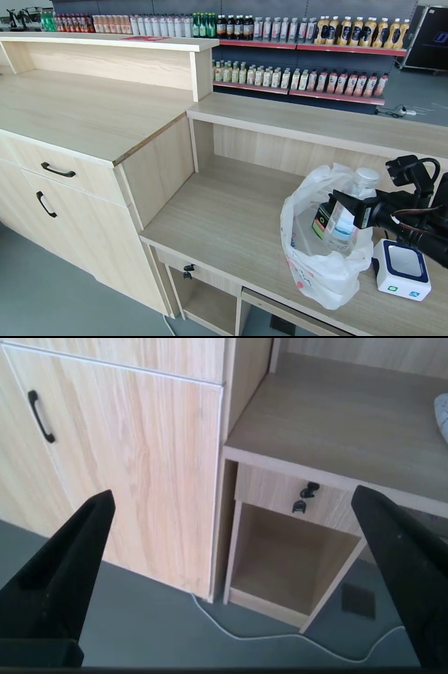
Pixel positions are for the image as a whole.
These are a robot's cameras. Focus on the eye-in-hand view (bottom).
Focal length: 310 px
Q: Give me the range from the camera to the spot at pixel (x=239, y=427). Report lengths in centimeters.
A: The depth is 60.9 cm.
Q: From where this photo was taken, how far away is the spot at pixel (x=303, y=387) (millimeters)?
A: 730 mm or so.
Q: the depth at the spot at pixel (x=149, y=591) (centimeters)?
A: It's 111.4 cm away.
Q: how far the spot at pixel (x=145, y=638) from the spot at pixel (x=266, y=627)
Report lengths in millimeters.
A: That's roughly 423 mm.
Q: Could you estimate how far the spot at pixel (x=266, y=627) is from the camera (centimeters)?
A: About 106.5 cm.
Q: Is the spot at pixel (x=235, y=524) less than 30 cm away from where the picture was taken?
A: no
